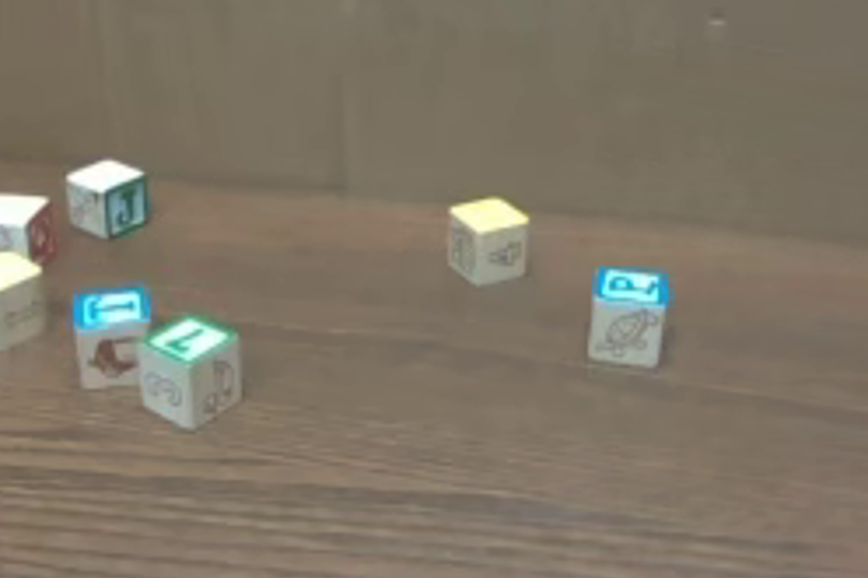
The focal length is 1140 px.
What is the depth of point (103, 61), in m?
0.677
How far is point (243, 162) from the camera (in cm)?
67.6
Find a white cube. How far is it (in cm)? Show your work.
Position in the image: (187, 362)
Edge pixels: (190, 317), (190, 429)
Size in the image = 429 - 317 = 112 px
Actual size ≈ 4.4 cm
Distance from the camera = focal length * actual size / size in the image = 1140 * 4.4 / 112 = 44.8 cm
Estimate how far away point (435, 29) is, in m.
0.607
